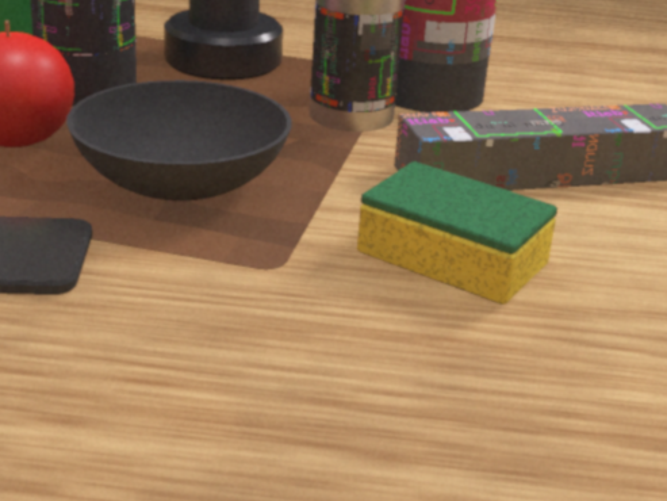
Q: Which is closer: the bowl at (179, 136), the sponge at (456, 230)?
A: The sponge
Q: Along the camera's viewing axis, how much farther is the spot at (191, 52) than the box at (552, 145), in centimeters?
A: Roughly 14.9 cm
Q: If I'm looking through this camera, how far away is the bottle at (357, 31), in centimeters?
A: Roughly 71.6 cm
